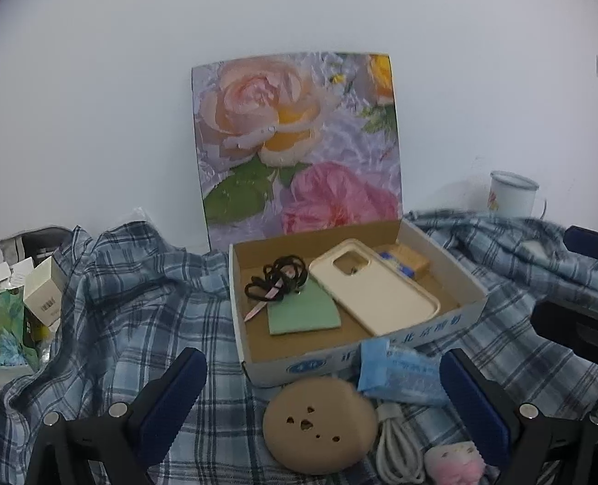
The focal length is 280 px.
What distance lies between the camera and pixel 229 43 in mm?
339

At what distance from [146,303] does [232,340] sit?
0.449 ft

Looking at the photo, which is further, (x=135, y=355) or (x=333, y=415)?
(x=135, y=355)

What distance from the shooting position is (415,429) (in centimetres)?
16.2

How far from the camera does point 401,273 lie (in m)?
0.291

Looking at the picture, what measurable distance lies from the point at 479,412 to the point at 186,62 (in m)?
0.486

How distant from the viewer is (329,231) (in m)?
0.365

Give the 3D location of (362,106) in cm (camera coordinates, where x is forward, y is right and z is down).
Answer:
(37.6, 8.8, -20.4)

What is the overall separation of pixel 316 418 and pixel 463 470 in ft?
0.357

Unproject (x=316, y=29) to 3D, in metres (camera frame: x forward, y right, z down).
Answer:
(0.349, 0.018, -0.337)

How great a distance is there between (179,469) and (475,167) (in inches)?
26.57

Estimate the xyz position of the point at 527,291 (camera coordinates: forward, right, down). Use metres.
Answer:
(0.271, 0.293, 0.057)

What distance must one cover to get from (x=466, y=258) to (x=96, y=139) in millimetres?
599

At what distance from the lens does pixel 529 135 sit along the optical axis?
19.06 inches

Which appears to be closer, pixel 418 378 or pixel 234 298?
pixel 418 378

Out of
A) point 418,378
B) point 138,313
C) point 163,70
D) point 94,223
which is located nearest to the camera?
point 418,378

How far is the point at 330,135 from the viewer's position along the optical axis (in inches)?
15.09

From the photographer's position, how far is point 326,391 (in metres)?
0.189

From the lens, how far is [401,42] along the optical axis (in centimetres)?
37.3

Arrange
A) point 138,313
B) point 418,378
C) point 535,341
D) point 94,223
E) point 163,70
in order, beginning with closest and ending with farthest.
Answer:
point 418,378
point 535,341
point 138,313
point 163,70
point 94,223

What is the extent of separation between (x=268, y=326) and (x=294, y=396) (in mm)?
93

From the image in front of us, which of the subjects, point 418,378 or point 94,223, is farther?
point 94,223

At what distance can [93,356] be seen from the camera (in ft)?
0.712
